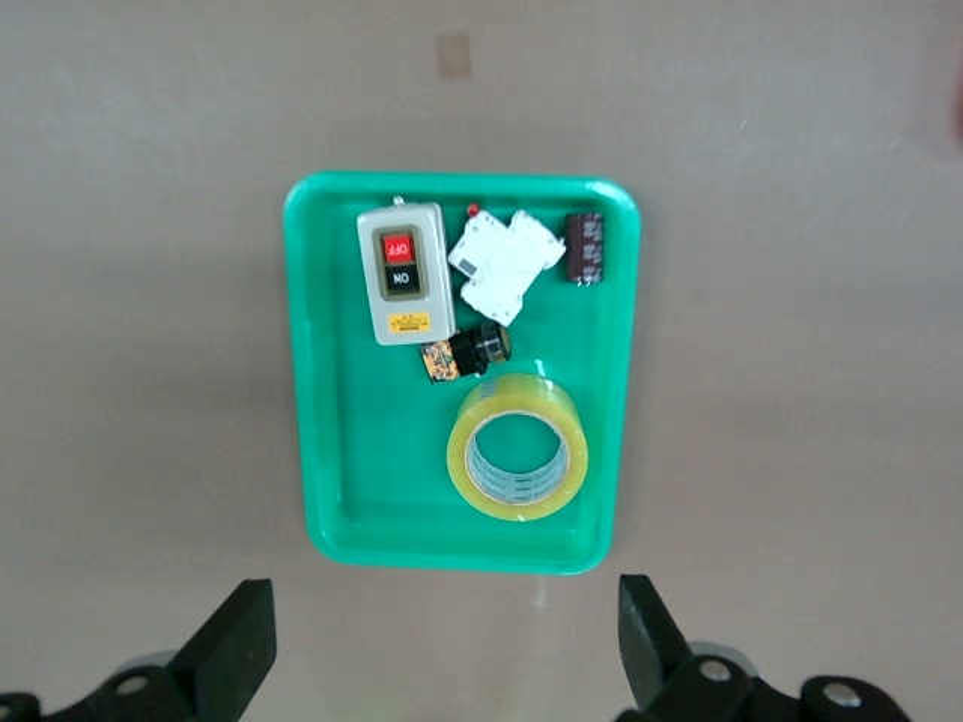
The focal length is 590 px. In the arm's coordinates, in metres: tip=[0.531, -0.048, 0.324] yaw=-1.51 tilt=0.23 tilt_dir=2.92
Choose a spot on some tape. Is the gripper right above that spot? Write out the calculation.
Tape: at (506, 495)
Spot straight below the gripper: (497, 327)
Gap right in the picture ≈ 0.006 m
Gap up in the picture ≈ -0.136 m
Picture right, in the arm's axes = (cos(yaw), sin(yaw)) = (cos(-1.51), sin(-1.51)) = (0.061, -0.998)
Picture up, in the arm's axes = (-sin(yaw), cos(yaw)) = (0.998, 0.061)
Move = gap right × picture right + gap up × picture up = 0.006 × (0.061, -0.998) + (-0.136) × (0.998, 0.061) = (-0.135, -0.014) m
Target = tip + move = (0.531, -0.048) + (-0.135, -0.014) = (0.396, -0.062) m
Length of the move = √((-0.135)² + (-0.014)²) = 0.136 m
Lined up (within 0.02 m)? 0.136 ≥ 0.02, so no
